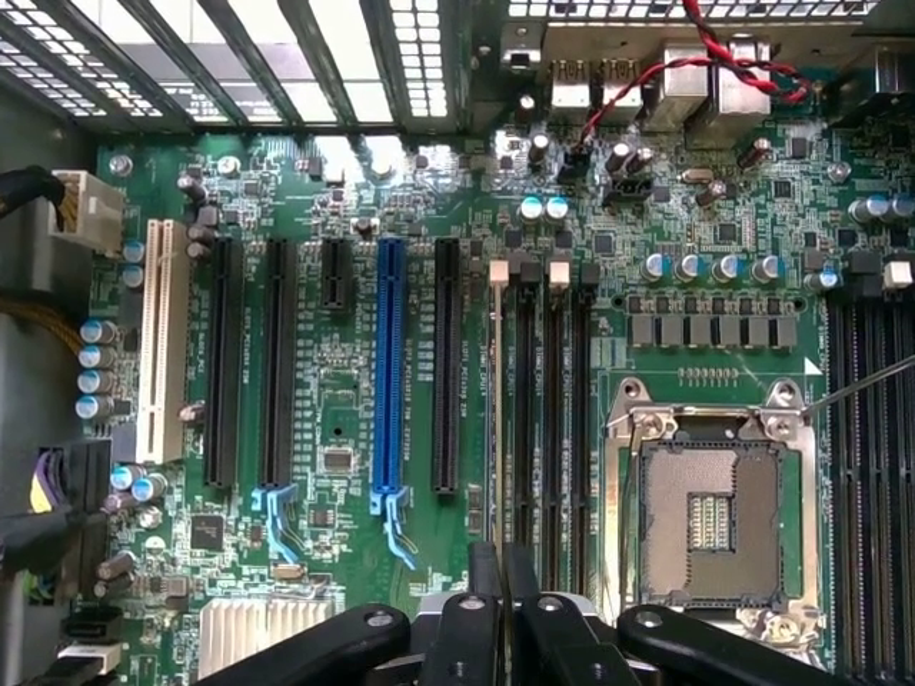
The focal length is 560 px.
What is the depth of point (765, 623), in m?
0.196
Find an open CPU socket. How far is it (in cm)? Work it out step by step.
Location: (711, 503)
Edge pixels: (604, 515), (817, 517)
Span in pixels = √((817 - 604)² + (517 - 515)²) = 213 px
Physical span ≈ 7.7 cm
Distance = focal length × physical span / span in pixels = 560 × 7.7 / 213 = 20.2 cm
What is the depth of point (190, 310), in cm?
20.8
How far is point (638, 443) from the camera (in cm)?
20.2
